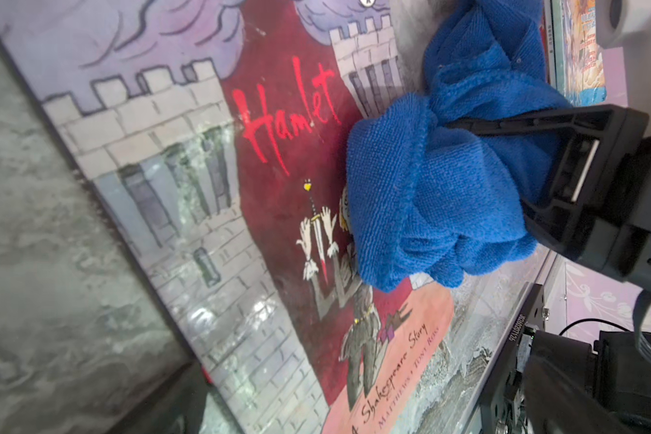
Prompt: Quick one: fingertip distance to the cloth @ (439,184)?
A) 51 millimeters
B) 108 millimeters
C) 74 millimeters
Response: C)

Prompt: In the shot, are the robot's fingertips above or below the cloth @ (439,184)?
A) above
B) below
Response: B)

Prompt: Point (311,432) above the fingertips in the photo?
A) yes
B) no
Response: B)

